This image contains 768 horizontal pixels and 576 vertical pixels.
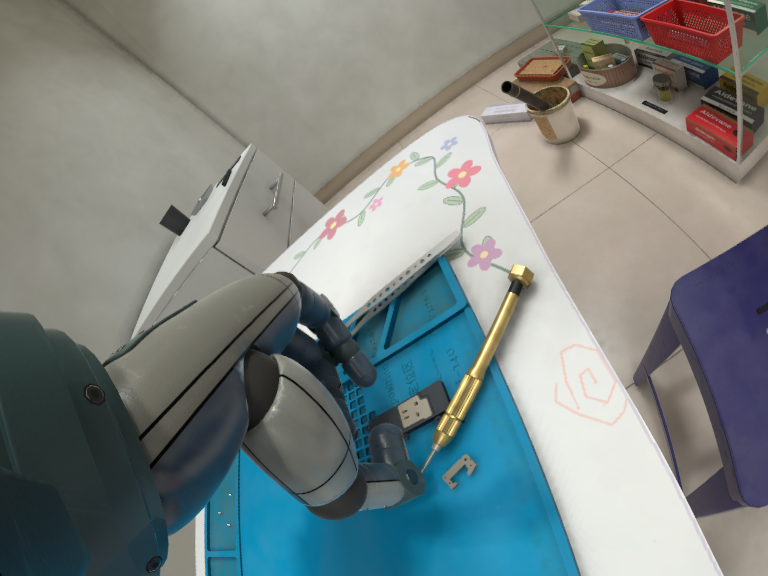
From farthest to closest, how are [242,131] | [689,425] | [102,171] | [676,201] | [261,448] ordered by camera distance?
1. [242,131]
2. [102,171]
3. [676,201]
4. [689,425]
5. [261,448]

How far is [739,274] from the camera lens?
0.746ft

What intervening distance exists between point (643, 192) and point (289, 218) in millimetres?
988

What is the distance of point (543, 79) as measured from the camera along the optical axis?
117.1cm

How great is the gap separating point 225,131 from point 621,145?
1.96 m

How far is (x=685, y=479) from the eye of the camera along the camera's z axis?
0.40 metres

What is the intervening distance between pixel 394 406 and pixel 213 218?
1.615ft

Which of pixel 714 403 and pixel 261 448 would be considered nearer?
pixel 261 448

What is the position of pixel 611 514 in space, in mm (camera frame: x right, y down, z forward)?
(88, 87, 89)

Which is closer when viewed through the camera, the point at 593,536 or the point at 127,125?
the point at 593,536

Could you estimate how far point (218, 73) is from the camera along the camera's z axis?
1452mm

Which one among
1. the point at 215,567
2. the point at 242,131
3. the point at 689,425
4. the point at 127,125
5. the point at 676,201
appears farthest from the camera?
the point at 242,131

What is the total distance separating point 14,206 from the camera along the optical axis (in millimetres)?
469

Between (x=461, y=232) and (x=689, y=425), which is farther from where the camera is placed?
(x=689, y=425)

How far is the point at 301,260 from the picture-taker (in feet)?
1.20

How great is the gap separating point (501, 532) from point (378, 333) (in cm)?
14.6

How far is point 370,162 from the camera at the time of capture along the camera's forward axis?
2.01 meters

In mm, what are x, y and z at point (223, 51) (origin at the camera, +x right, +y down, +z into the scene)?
(-869, -1280, 1375)

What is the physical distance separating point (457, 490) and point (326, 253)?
25.6cm

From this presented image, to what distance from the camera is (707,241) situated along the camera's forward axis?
1.875 ft

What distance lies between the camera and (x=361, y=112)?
5.876ft

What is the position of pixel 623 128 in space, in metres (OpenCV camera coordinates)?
(0.854, -0.569, 0.901)

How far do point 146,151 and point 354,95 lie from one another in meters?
1.17
